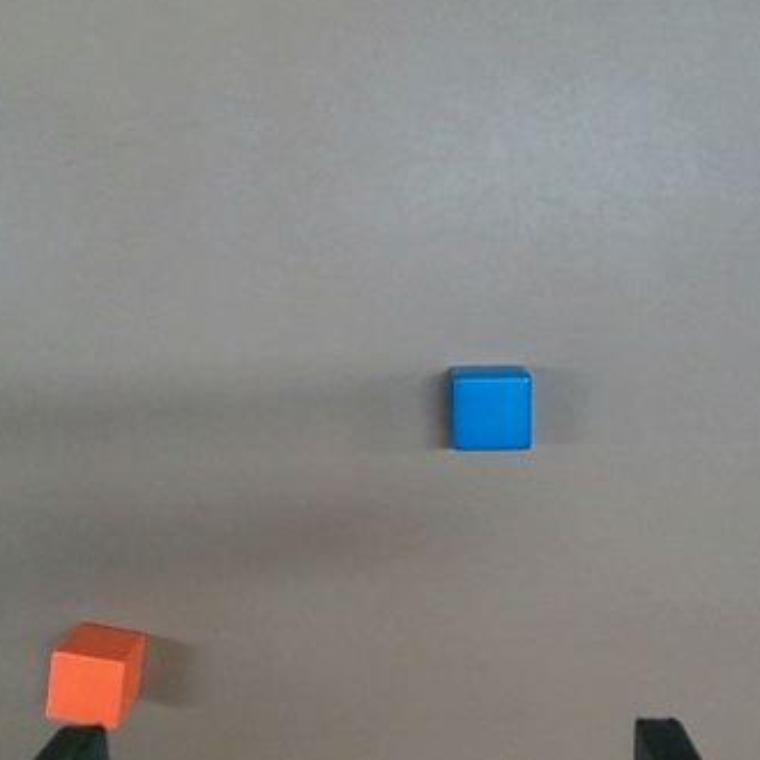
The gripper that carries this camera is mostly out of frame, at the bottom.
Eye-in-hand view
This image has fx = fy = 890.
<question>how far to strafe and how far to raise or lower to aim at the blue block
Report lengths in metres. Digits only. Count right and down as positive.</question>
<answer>[+0.051, -0.023]</answer>
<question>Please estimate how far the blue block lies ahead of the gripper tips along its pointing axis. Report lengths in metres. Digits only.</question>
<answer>0.406</answer>
